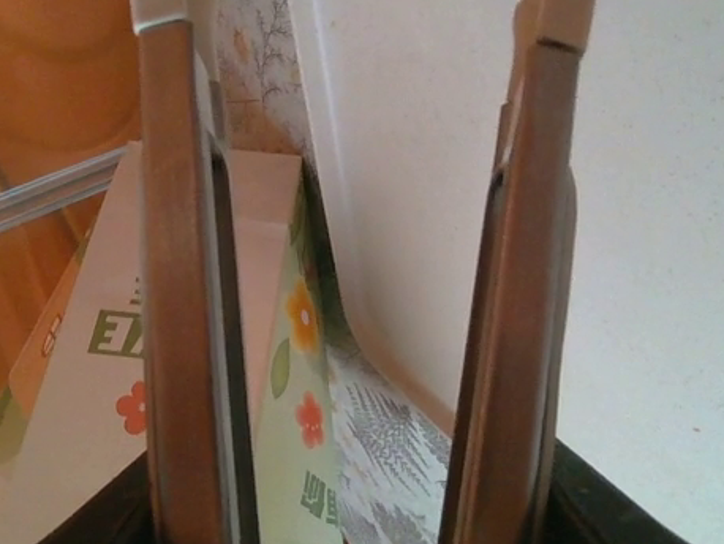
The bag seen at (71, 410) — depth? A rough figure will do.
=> It's roughly 0.29 m from the lens.
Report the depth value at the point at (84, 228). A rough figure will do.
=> The depth is 0.84 m.
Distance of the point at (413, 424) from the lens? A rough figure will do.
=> It's about 0.42 m away.
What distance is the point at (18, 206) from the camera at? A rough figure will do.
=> Approximately 0.79 m.
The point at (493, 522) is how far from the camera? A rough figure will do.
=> Close to 0.07 m.
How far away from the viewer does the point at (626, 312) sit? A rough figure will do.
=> The camera is 0.20 m from the point at (626, 312).
